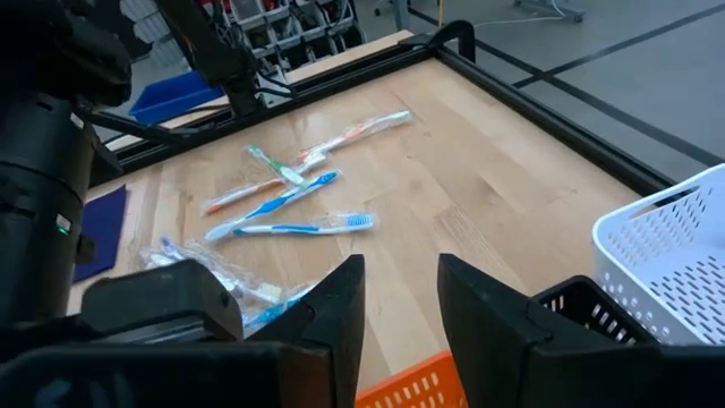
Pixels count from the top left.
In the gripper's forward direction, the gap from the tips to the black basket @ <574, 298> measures 12.8 cm.
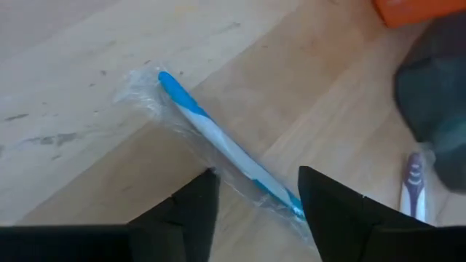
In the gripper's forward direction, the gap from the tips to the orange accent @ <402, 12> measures 7.0 cm.
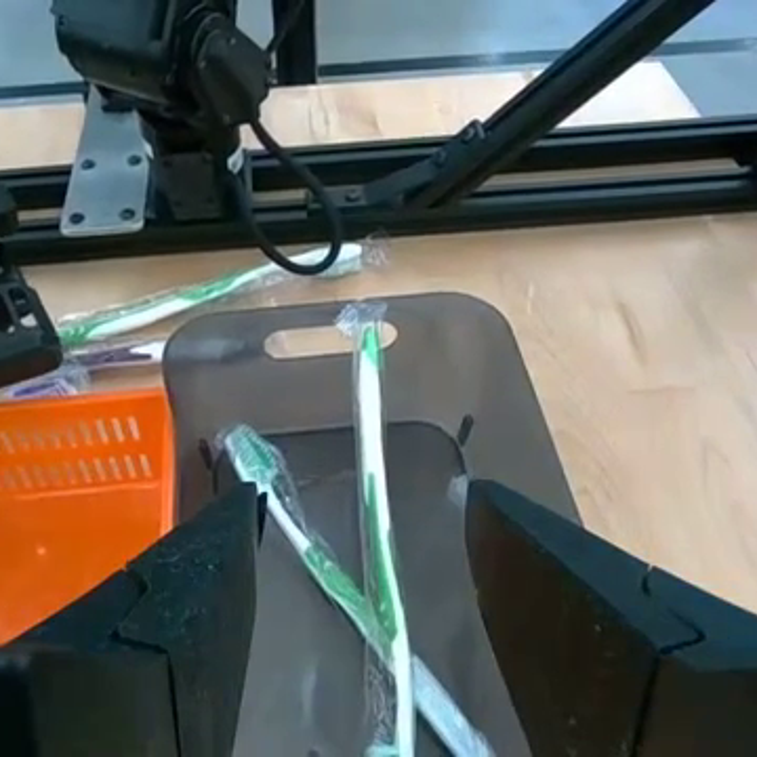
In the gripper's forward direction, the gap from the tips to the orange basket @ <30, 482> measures 18.1 cm.
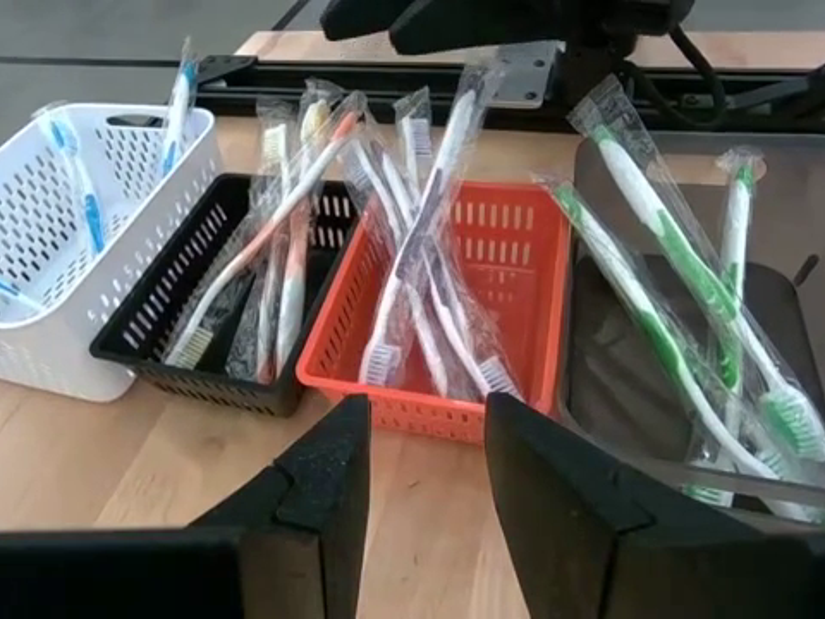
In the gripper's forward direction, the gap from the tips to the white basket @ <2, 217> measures 27.6 cm.
